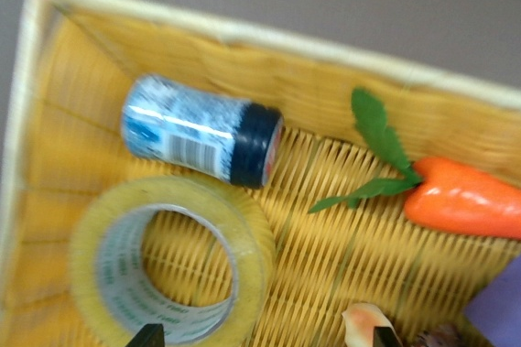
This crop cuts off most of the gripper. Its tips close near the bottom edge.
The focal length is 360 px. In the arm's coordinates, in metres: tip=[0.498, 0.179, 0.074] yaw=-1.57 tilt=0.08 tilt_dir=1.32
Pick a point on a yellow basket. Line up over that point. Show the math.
Yellow basket: pixel (88, 41)
Going straight down, the gripper lands at: (287, 282)
Offset right in the image ≈ -0.103 m
Offset up in the image ≈ 0.147 m
Image right, in the arm's axes = (cos(yaw), sin(yaw)) = (cos(-1.57), sin(-1.57)) = (0.001, -1.000)
Image up, in the arm's axes = (-sin(yaw), cos(yaw)) = (1.000, 0.001)
Move = offset right × image right + offset up × image up = -0.103 × (0.001, -1.000) + 0.147 × (1.000, 0.001) = (0.147, 0.103) m
Target = tip + move = (0.498, 0.179) + (0.147, 0.103) = (0.645, 0.282) m
Length of the move = √(0.147² + 0.103²) = 0.179 m
Lined up before the move (within 0.02 m)? 0.179 ≥ 0.02, so no
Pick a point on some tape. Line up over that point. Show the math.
Tape: pixel (116, 298)
Going straight down, the gripper lands at: (287, 282)
Offset right in the image ≈ -0.098 m
Offset up in the image ≈ 0.002 m
Image right, in the arm's axes = (cos(yaw), sin(yaw)) = (cos(-1.57), sin(-1.57)) = (0.001, -1.000)
Image up, in the arm's axes = (-sin(yaw), cos(yaw)) = (1.000, 0.001)
Move = offset right × image right + offset up × image up = -0.098 × (0.001, -1.000) + 0.002 × (1.000, 0.001) = (0.002, 0.098) m
Target = tip + move = (0.498, 0.179) + (0.002, 0.098) = (0.500, 0.277) m
Length of the move = √(0.002² + 0.098²) = 0.098 m
Lined up before the move (within 0.02 m)? 0.098 ≥ 0.02, so no
